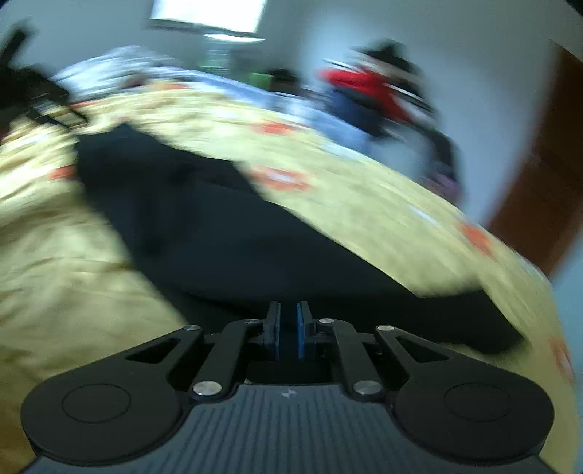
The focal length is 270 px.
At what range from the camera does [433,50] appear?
1.656 m

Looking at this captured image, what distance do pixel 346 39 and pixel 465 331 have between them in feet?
9.326

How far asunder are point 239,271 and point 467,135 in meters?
2.378

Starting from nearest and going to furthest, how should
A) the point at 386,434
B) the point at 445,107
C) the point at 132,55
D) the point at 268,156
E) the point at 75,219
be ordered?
the point at 386,434, the point at 75,219, the point at 268,156, the point at 132,55, the point at 445,107

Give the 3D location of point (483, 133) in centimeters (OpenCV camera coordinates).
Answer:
(159.6, -91.7, 168.9)

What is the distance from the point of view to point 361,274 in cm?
23.7

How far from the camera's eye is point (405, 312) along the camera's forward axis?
22.2 cm

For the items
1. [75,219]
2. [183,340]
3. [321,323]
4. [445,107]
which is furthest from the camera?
[445,107]

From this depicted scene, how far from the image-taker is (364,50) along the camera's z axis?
5.605 ft

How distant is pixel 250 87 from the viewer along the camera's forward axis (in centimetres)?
117.3

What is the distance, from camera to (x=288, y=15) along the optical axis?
2.206 metres

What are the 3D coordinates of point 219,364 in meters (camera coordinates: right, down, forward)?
(-0.018, 0.031, 0.064)

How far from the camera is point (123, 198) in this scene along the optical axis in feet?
0.860

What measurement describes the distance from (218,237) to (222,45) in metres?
2.397

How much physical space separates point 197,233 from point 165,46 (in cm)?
238.0

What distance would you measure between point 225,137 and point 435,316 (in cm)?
48.8

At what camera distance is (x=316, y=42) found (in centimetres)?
228.4

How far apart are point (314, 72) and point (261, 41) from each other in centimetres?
66.5

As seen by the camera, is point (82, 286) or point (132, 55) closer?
point (82, 286)

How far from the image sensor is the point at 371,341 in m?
0.083

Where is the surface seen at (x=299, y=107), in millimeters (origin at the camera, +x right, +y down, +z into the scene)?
(34, -518, 933)

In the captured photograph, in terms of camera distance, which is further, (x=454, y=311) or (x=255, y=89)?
(x=255, y=89)

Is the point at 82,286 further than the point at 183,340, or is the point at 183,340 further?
the point at 82,286
